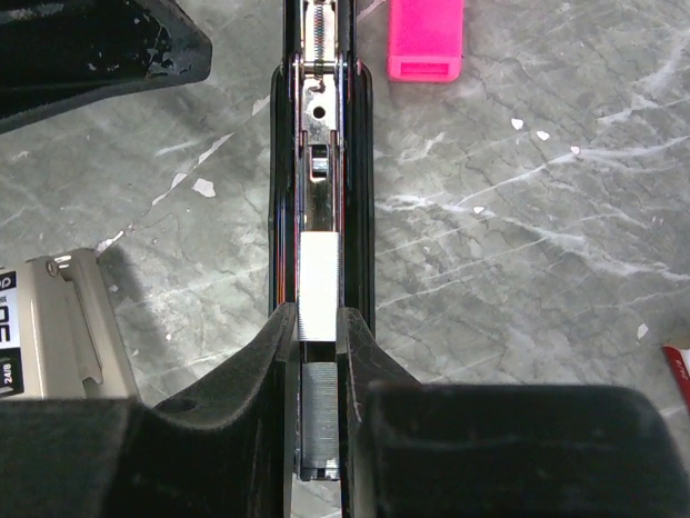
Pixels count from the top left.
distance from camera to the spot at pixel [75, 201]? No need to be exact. 19 cm
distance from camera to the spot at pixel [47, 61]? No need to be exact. 10 cm
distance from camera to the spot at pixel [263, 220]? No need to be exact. 19 cm
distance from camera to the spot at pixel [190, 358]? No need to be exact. 19 cm
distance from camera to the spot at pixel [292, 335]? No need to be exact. 12 cm
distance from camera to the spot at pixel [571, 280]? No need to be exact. 19 cm
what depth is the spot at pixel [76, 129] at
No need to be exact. 18 cm
